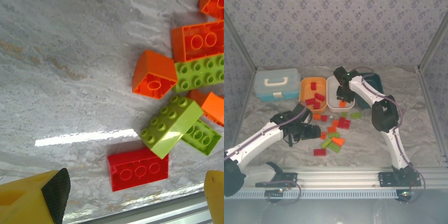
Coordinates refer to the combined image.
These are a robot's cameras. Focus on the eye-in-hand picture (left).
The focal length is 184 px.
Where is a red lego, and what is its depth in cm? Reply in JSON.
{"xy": [138, 169], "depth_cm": 19.2}
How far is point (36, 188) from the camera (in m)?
0.070
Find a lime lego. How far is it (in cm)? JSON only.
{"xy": [171, 125], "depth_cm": 17.6}
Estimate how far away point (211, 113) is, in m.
0.188
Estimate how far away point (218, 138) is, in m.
0.224
